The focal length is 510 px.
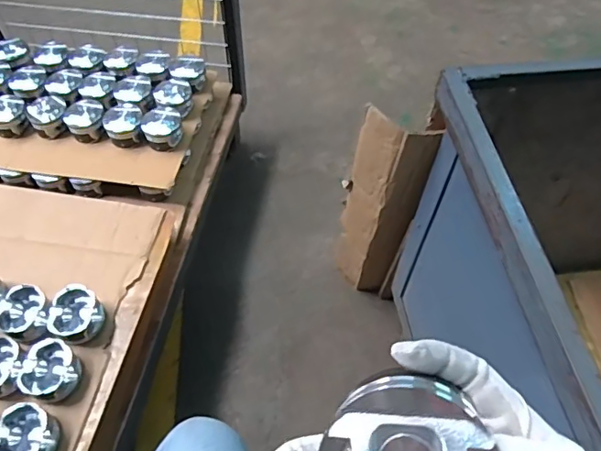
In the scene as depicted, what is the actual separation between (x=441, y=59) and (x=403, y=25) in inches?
12.08

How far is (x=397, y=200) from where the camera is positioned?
32.28 inches

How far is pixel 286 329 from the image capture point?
116.1 centimetres

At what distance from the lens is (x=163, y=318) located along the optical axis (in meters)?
0.985

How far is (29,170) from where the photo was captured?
1.110 metres

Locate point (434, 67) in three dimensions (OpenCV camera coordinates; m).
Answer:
(0.409, -0.484, 1.580)

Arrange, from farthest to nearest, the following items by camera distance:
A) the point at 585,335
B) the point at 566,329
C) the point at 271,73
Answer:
the point at 271,73
the point at 585,335
the point at 566,329

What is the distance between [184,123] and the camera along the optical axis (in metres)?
1.129

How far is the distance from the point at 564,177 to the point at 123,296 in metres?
0.751

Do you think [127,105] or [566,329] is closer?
[566,329]

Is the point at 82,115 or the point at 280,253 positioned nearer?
the point at 82,115

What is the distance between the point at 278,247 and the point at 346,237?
26.6 centimetres

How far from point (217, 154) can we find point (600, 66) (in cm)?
79.8

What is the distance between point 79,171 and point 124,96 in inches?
7.81

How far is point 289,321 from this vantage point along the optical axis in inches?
45.98

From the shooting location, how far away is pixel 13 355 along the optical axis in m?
0.798

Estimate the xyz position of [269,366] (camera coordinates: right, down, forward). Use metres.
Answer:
(-0.068, 0.309, 1.117)

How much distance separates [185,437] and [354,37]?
150.7 cm

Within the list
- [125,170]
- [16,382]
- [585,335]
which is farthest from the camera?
[125,170]

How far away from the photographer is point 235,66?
1.238 meters

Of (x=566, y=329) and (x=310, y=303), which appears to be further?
(x=310, y=303)

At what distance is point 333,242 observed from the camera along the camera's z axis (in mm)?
1241

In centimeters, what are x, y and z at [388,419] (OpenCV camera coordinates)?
(4.2, 9.2, 24.4)
